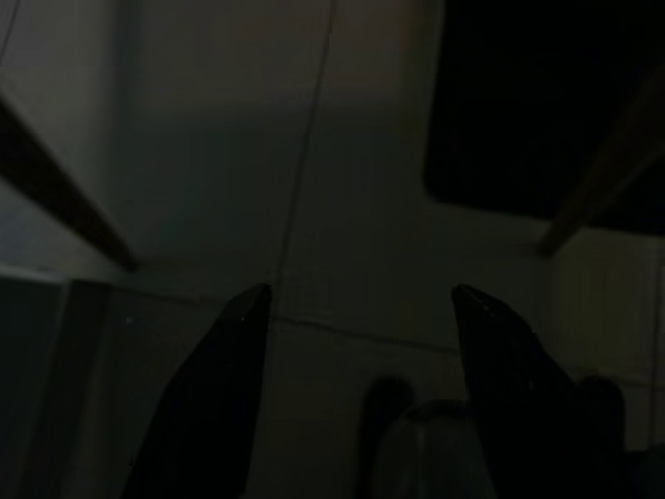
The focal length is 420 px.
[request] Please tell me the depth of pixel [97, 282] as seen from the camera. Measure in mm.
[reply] 685
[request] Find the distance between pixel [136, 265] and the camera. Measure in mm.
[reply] 718
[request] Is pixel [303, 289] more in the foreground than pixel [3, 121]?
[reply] no
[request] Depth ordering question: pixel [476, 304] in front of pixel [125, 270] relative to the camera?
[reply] yes
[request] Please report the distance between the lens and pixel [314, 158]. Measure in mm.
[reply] 747
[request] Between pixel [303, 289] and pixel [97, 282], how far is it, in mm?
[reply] 343
